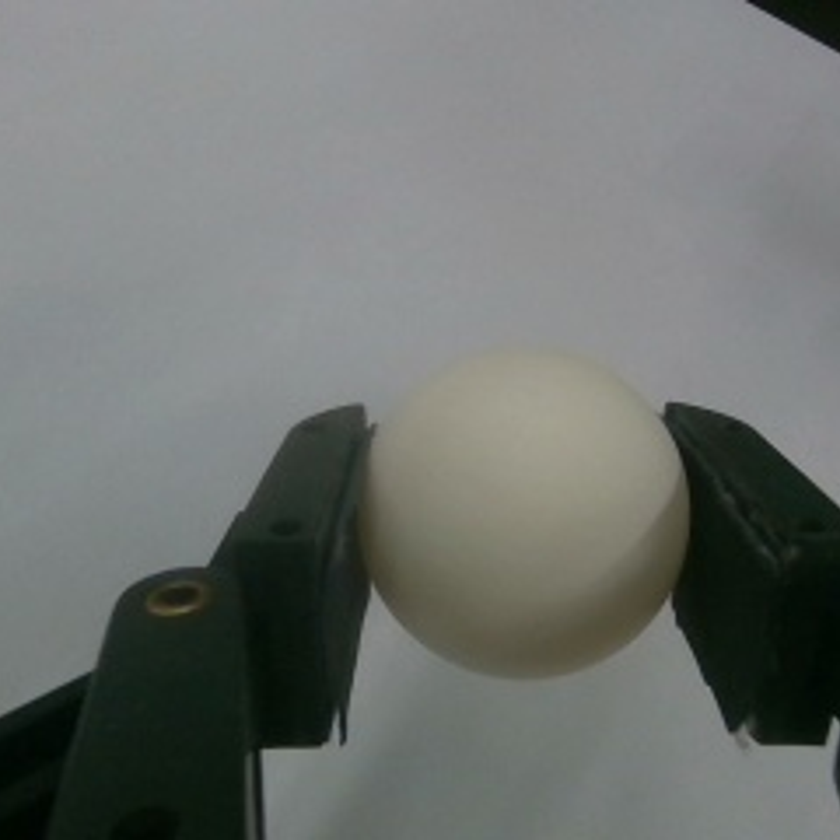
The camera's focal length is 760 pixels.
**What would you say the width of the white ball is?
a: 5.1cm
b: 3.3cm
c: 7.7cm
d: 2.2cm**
b

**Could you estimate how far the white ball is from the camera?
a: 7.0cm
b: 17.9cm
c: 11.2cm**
a

